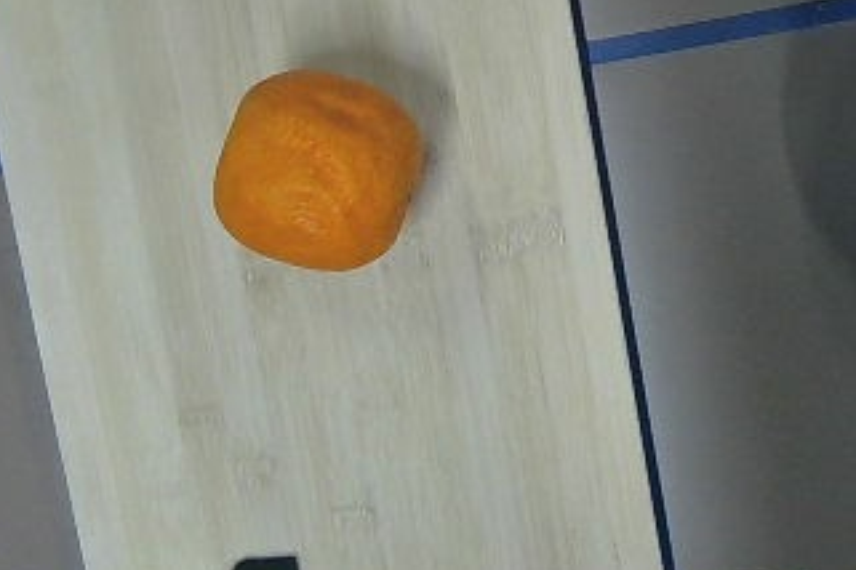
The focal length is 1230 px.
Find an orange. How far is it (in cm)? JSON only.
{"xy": [318, 166], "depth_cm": 44.5}
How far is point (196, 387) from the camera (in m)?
0.52
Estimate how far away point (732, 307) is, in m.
0.52
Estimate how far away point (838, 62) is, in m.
0.50
